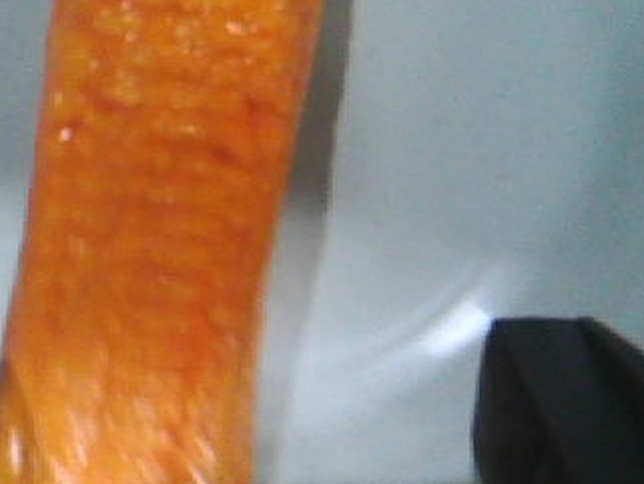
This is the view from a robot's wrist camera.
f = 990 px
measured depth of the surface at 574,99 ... 6.0 inches
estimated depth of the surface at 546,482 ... 3.8 inches
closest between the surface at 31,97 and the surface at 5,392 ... the surface at 5,392
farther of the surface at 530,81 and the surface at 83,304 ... the surface at 530,81
